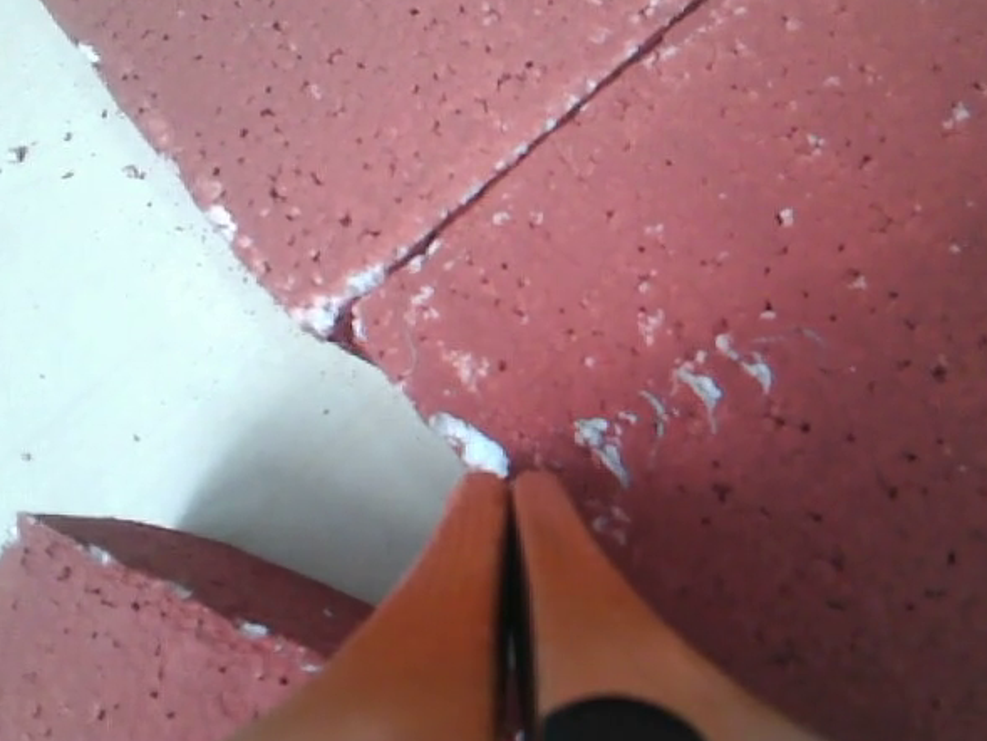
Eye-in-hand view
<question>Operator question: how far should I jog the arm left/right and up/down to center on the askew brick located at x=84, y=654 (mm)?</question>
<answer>68 mm to the left, 25 mm down</answer>
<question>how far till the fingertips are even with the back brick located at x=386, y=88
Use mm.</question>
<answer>52 mm</answer>
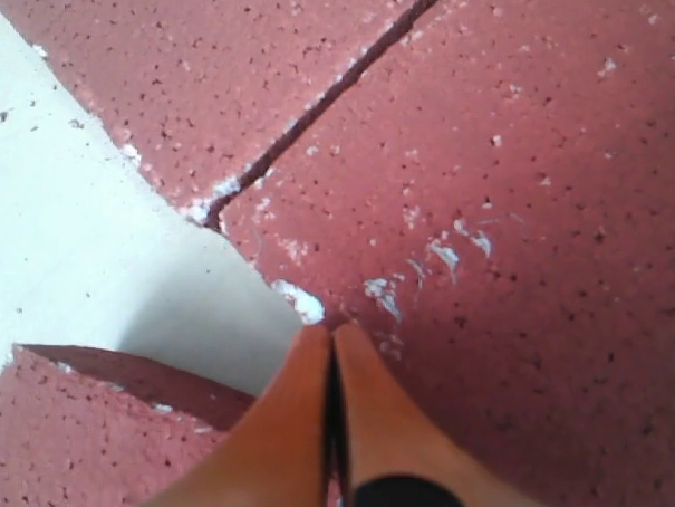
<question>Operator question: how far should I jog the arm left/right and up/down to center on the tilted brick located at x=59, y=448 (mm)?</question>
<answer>69 mm to the left, 30 mm down</answer>
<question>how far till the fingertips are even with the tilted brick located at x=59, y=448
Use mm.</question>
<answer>10 mm</answer>
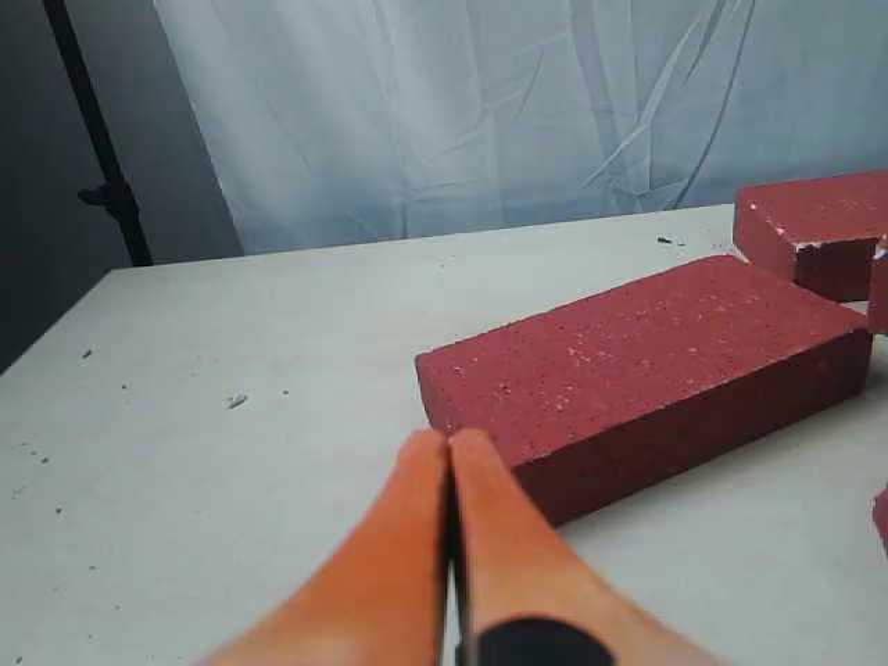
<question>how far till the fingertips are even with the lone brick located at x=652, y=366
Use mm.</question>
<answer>234 mm</answer>
